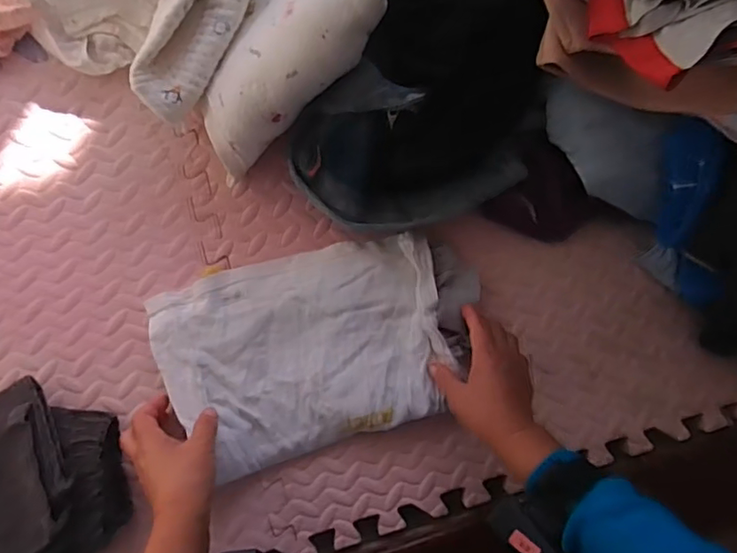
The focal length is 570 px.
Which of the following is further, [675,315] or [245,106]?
[675,315]

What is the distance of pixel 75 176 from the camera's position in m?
0.60

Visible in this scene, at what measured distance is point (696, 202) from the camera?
57.1 centimetres

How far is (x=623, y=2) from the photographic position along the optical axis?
0.49 meters

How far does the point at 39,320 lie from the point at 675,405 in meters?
0.68

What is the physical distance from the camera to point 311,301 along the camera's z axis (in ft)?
1.94

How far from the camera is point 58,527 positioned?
0.51 m

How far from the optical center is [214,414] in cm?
54.3

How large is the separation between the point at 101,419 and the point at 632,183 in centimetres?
57.7

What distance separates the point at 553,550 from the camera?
0.45 metres

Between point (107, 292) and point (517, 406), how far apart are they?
425mm

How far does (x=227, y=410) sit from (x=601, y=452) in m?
0.40

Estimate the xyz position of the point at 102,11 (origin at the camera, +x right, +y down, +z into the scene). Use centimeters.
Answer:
(-27.7, -27.6, 59.4)

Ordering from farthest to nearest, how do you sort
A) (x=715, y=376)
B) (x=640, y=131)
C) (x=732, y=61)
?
(x=715, y=376), (x=640, y=131), (x=732, y=61)

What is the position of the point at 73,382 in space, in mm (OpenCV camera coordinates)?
(-298, 107, 575)

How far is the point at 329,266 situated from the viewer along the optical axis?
0.60 metres

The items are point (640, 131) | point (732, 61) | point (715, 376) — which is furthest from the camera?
point (715, 376)

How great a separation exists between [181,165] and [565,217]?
41.6 centimetres

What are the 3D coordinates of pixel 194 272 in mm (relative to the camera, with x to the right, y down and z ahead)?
(-184, -4, 603)

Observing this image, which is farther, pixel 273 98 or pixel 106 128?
pixel 106 128

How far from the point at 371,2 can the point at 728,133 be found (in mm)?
346

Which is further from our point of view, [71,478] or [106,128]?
[106,128]

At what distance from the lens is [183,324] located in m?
0.57
